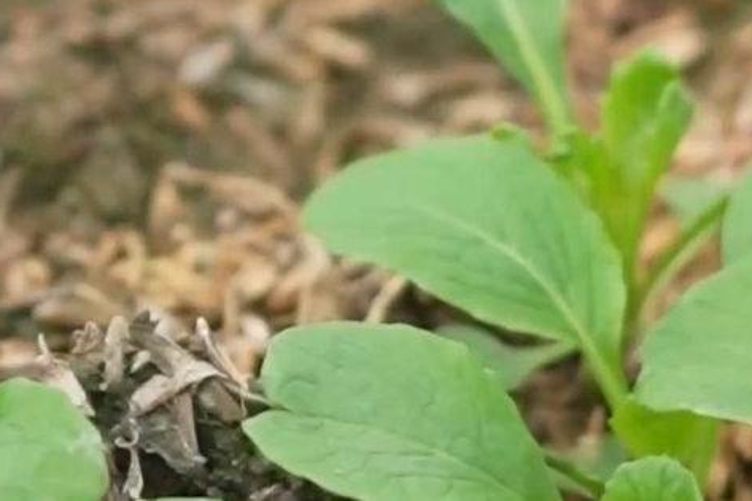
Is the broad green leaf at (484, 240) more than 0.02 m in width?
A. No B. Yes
B.
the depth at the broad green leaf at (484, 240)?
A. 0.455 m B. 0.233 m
A.
